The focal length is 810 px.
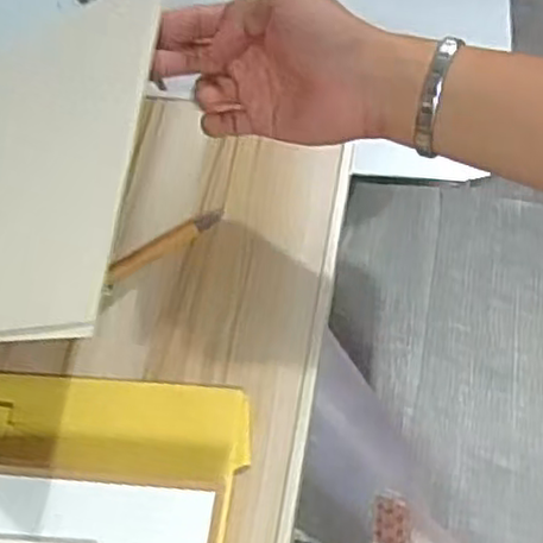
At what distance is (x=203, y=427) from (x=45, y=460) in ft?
0.289

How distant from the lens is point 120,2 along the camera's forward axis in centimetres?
79.0

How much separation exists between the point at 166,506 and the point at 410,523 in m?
0.367

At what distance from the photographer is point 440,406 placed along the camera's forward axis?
1223mm

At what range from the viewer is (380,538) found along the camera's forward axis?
0.712 metres

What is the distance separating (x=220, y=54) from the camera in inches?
17.79

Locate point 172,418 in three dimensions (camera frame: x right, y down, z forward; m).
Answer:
(-0.055, 0.083, 0.474)

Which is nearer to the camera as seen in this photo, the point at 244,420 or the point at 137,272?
the point at 244,420

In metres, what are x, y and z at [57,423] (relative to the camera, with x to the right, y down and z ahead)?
(-0.120, 0.085, 0.478)

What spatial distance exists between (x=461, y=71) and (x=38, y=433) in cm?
30.7

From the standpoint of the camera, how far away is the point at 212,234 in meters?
0.527

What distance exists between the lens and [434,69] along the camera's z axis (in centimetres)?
40.1

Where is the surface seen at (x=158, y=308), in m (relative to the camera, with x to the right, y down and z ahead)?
(-0.069, 0.022, 0.510)

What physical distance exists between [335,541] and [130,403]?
1.381 ft

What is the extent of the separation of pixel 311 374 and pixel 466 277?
89.7 centimetres

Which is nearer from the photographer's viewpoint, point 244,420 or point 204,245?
point 244,420

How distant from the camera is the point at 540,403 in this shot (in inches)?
47.90

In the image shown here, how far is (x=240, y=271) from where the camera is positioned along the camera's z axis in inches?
20.36

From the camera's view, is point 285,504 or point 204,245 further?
point 204,245

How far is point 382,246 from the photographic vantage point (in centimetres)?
133.9

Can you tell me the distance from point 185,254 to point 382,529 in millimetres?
336
